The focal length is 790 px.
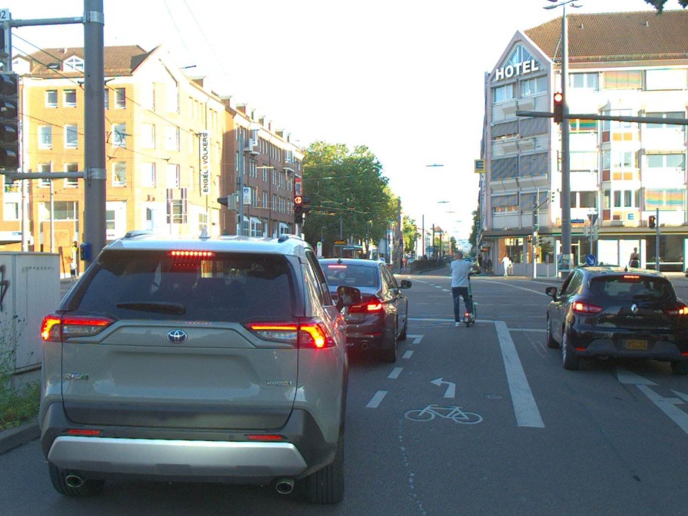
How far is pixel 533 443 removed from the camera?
6.87 meters

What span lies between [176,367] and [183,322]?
23 centimetres

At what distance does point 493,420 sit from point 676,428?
5.57ft

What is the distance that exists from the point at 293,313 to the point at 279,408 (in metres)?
0.49

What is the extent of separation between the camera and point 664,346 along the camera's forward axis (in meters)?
10.8

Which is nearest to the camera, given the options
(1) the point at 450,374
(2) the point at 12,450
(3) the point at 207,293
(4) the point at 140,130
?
(3) the point at 207,293

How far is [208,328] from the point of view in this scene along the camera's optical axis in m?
4.21

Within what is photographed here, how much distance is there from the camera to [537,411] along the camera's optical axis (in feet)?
27.2

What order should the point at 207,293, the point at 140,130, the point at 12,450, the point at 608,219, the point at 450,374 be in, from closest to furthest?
1. the point at 207,293
2. the point at 12,450
3. the point at 450,374
4. the point at 608,219
5. the point at 140,130

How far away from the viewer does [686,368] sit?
1106 centimetres

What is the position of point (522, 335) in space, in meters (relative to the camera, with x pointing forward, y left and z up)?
(16.05, -3.59, -1.49)

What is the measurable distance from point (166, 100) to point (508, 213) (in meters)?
31.8

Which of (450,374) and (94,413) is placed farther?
(450,374)

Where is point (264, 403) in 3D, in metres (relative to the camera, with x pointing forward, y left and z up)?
(4.22, 0.43, -0.74)

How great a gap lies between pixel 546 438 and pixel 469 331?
963cm

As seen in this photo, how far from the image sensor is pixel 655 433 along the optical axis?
735 cm

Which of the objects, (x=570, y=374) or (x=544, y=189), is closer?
(x=570, y=374)

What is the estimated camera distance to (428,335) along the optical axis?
616 inches

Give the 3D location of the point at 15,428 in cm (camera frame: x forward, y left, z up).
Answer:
(646, 271, -134)

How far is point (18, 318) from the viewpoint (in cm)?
641

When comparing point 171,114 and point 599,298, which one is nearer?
point 599,298

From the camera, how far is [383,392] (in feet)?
30.4

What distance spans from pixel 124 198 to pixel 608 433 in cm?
6587
